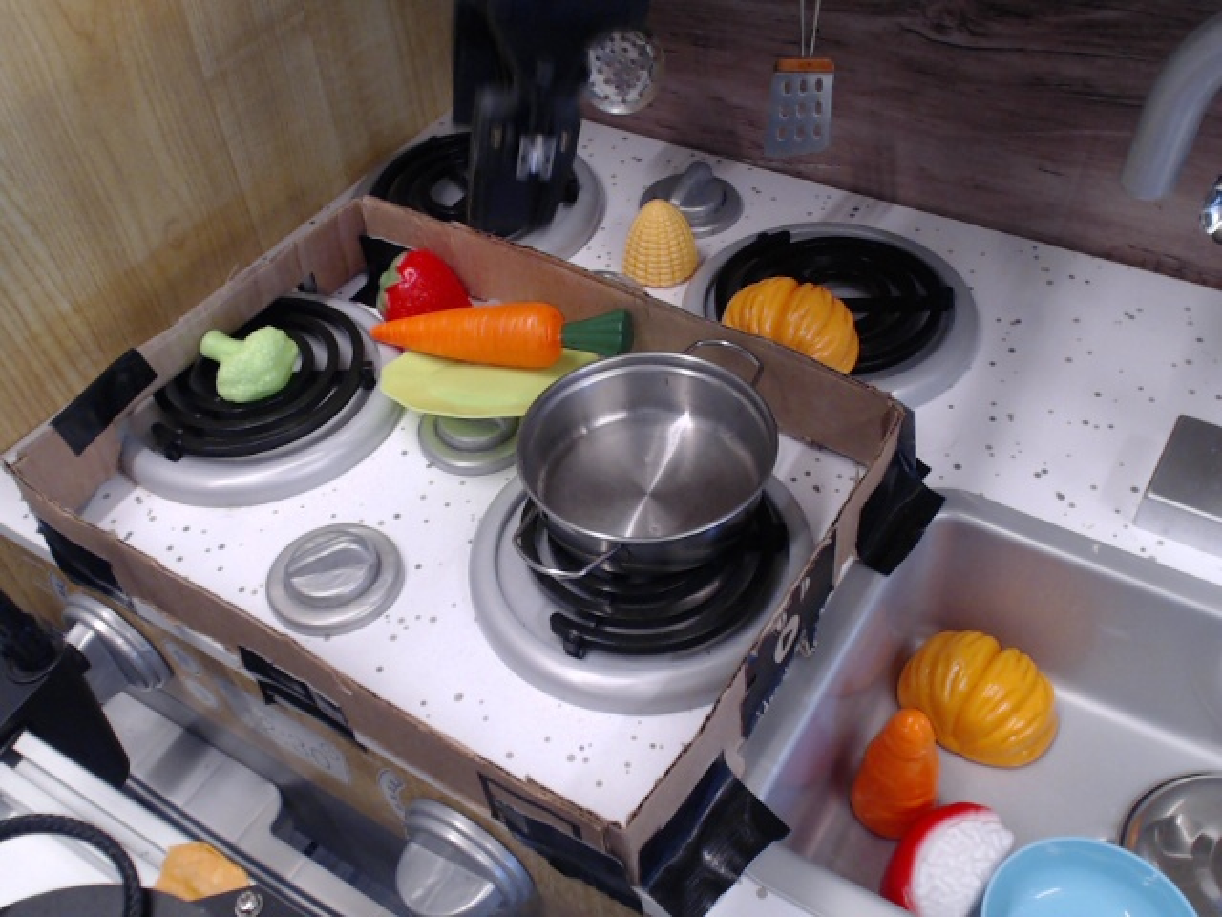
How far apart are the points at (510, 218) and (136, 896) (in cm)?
22.2
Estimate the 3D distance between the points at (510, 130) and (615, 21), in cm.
4.7
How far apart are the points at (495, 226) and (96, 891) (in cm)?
22.2
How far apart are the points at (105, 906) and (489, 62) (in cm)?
26.0
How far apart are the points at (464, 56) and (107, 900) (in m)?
0.278
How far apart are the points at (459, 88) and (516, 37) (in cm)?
7.5
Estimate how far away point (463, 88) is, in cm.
40.4
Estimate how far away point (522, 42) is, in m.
0.333
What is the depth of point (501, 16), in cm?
33.9
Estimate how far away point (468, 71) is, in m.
0.399
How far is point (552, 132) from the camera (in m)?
0.341
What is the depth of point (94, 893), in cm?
27.3
